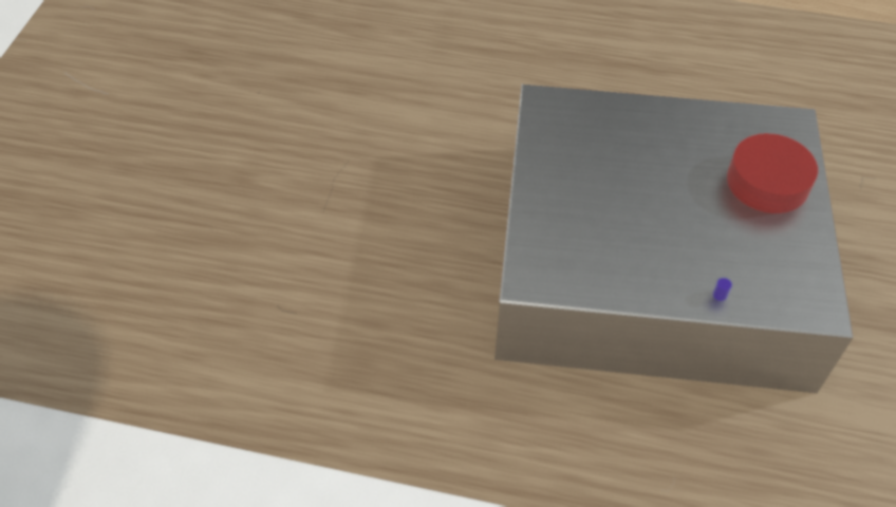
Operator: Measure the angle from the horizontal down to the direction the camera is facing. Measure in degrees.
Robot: 53
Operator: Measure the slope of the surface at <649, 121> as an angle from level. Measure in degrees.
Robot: 0
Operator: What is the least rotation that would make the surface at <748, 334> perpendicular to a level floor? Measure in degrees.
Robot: 0
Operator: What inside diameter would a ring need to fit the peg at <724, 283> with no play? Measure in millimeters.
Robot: 5
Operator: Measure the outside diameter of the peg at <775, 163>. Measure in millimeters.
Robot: 29
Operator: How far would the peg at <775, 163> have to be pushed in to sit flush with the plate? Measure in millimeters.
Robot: 10
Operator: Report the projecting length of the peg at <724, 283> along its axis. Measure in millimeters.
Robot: 6
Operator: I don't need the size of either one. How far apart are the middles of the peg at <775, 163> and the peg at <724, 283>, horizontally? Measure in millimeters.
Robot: 55
